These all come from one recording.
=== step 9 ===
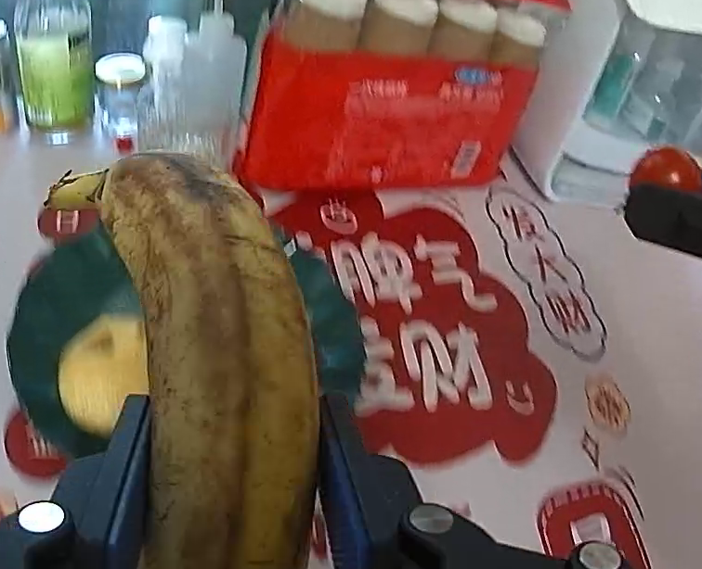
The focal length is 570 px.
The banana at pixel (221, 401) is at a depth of 3.9 inches.
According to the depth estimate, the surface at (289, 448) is 4.0 inches from the camera.
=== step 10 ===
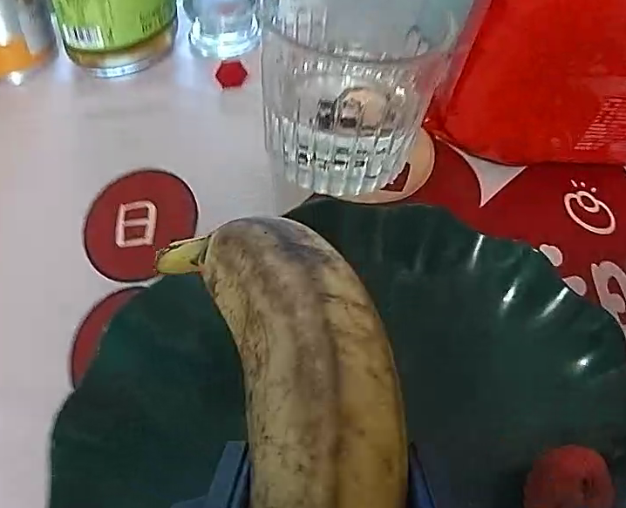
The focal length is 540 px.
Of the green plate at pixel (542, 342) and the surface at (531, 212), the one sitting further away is the surface at (531, 212).
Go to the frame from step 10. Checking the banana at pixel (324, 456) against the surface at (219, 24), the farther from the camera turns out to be the surface at (219, 24).
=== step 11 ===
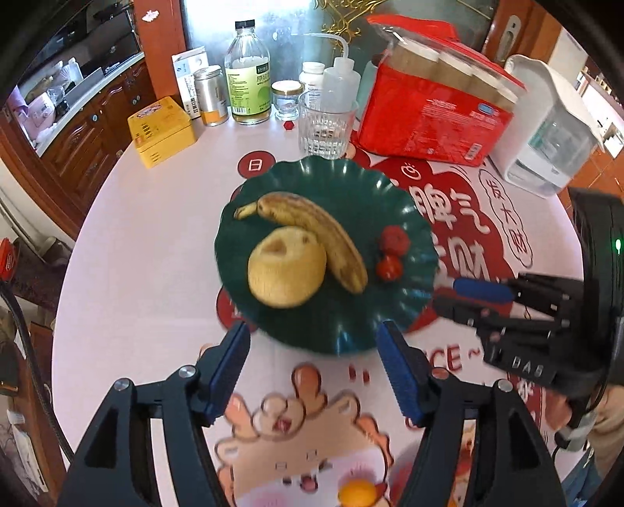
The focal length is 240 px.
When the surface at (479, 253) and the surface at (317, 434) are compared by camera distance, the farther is the surface at (479, 253).
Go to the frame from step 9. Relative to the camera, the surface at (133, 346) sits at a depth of 12.1 inches.
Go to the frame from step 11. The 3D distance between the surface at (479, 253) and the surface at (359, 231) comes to 7.5 inches.
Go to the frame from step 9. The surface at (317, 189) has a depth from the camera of 21.3 inches.
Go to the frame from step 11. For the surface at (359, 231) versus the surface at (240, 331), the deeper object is the surface at (359, 231).
